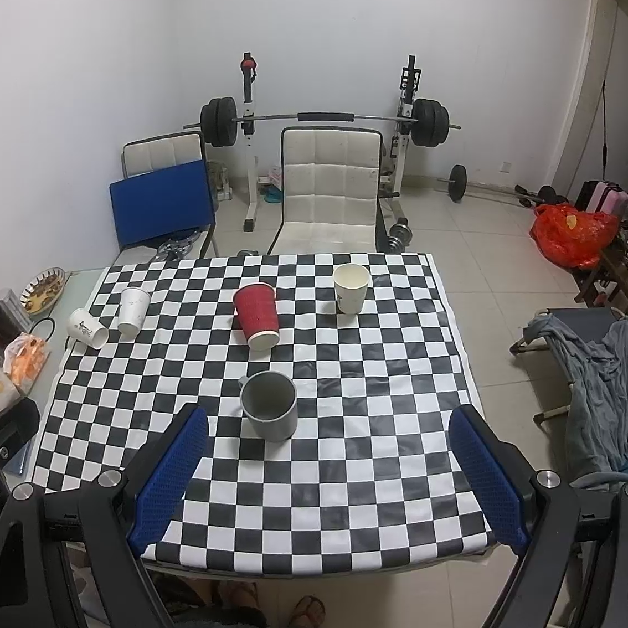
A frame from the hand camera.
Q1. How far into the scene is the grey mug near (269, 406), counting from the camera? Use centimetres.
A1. about 52.3 centimetres

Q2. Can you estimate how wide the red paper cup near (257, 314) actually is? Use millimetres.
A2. about 75 millimetres

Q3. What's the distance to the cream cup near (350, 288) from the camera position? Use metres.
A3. about 0.640 metres

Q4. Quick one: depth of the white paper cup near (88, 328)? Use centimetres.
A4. about 59.1 centimetres

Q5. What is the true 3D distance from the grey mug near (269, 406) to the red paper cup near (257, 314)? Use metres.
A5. about 0.174 metres

